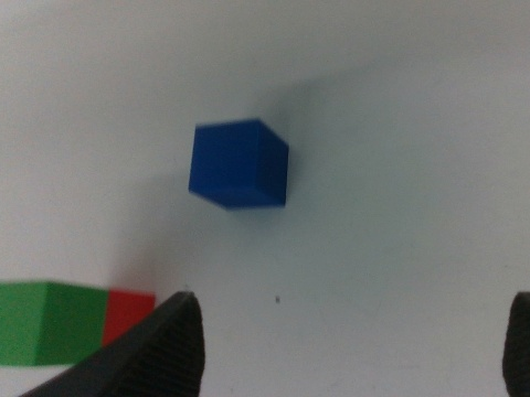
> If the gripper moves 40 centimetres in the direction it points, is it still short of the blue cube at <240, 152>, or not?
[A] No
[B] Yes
A
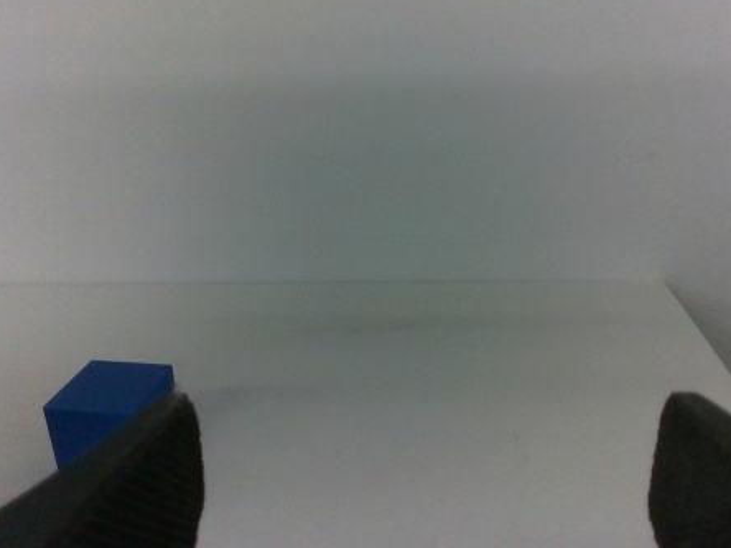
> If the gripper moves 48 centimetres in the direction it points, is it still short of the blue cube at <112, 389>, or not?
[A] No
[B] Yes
A
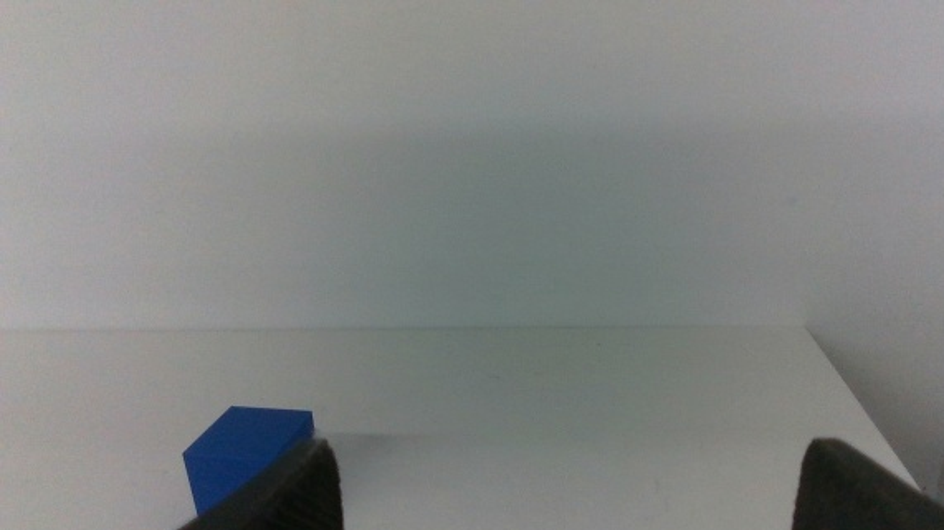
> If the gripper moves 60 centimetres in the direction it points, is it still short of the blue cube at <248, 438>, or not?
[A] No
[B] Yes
A
